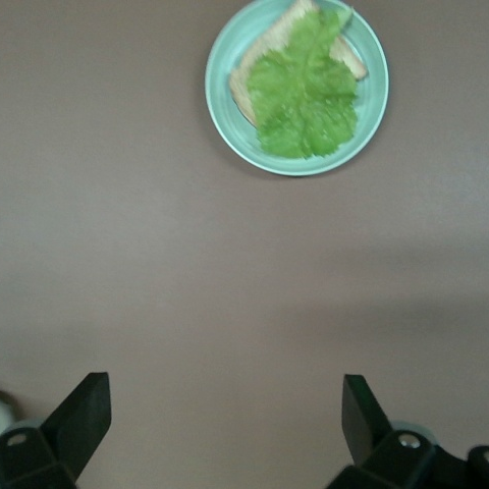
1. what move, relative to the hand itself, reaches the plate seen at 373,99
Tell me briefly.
Head 0.144 m right, 0.202 m up and 0.286 m forward.
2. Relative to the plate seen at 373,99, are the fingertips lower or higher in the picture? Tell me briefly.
The fingertips are lower in the picture.
